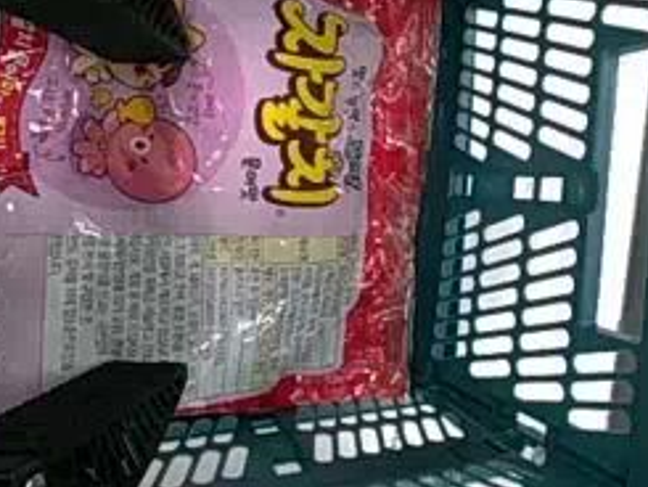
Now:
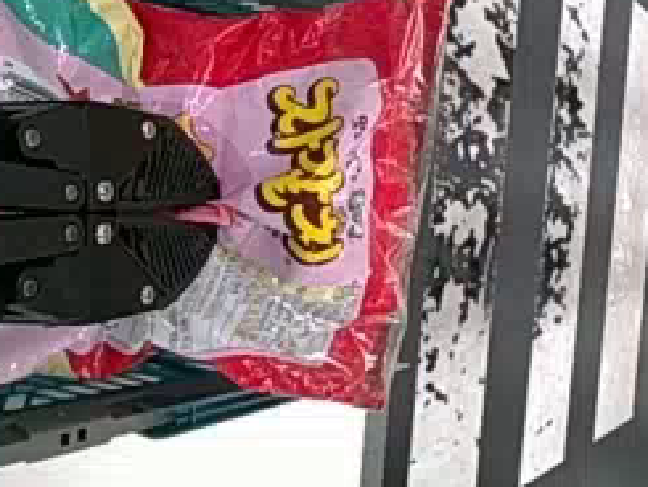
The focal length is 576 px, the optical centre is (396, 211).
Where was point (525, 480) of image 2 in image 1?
out of view
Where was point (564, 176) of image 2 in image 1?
out of view
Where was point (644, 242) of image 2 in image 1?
out of view
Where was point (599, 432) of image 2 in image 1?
out of view
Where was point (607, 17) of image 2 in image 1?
out of view
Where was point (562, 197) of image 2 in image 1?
out of view
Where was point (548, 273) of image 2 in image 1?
out of view
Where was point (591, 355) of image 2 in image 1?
out of view
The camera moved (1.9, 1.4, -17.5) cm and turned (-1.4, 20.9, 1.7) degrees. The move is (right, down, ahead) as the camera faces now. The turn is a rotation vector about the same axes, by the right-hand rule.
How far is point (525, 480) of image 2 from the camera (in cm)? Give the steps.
Same point in image 1: out of view, so can't triangulate
Depth ≈ 237.5 cm
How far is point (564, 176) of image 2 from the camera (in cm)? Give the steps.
Same point in image 1: out of view, so can't triangulate
Depth ≈ 244.3 cm
